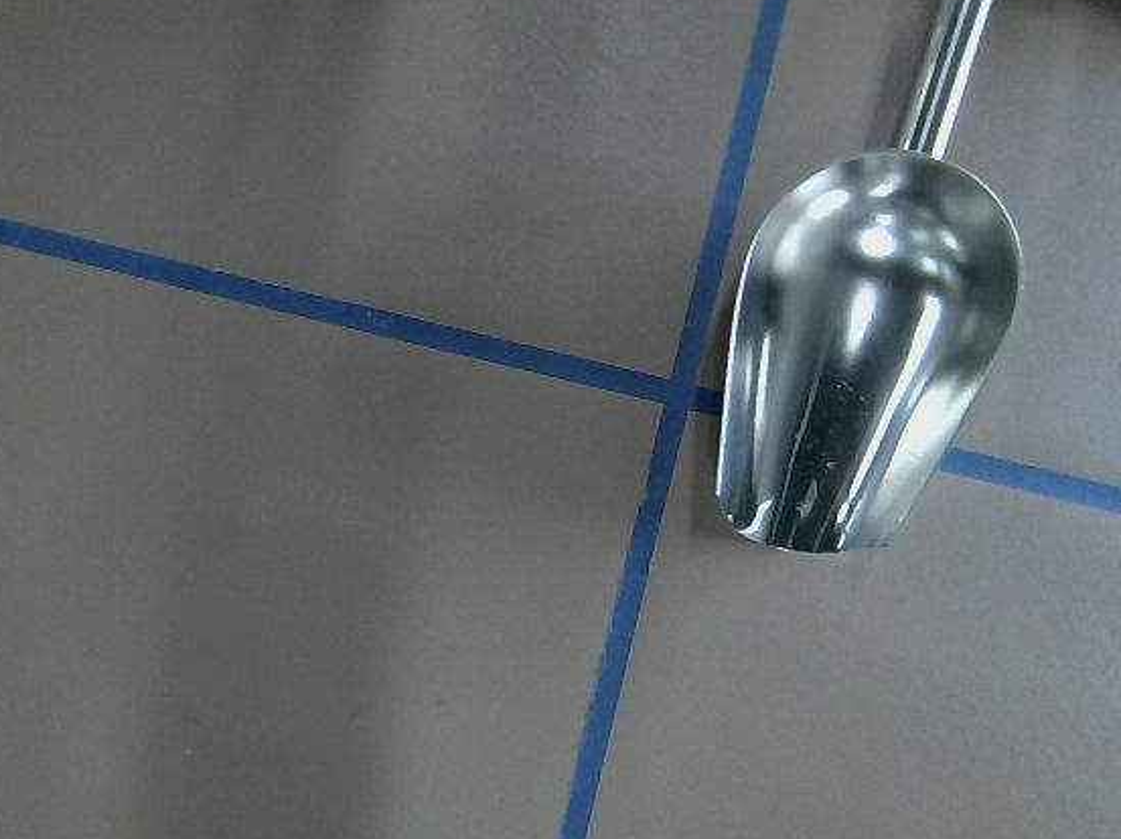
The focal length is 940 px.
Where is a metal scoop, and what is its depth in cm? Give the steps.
Pixel: (860, 351)
Edge pixels: (773, 207), (1013, 316)
Apparent size = sqrt((1013 - 773)^2 + (316 - 207)^2) = 264 px
Real size ≈ 9.3 cm
Depth = focal length * real size / apparent size = 940 * 9.3 / 264 = 33.1 cm
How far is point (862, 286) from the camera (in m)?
0.338
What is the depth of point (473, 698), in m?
0.361
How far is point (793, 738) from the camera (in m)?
0.362
